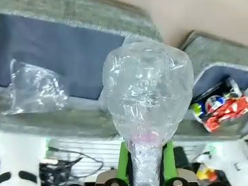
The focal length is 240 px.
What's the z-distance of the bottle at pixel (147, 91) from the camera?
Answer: approximately 11.6 centimeters
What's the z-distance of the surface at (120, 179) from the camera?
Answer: approximately 11.1 centimeters
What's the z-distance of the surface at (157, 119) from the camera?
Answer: approximately 11.8 centimeters
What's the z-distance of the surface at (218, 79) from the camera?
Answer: approximately 50.4 centimeters
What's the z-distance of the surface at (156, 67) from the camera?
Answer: approximately 11.6 centimeters
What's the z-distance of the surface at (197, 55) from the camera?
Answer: approximately 38.1 centimeters
